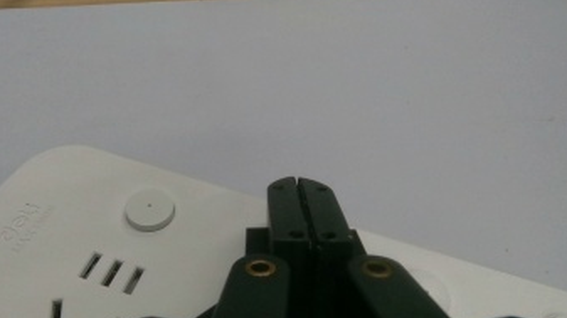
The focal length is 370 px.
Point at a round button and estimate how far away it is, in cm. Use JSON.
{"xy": [150, 206], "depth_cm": 10.9}
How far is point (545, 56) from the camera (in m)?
0.268
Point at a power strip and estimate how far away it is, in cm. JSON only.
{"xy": [100, 244], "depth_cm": 10.2}
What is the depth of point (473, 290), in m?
0.106
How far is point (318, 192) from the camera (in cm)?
9.6
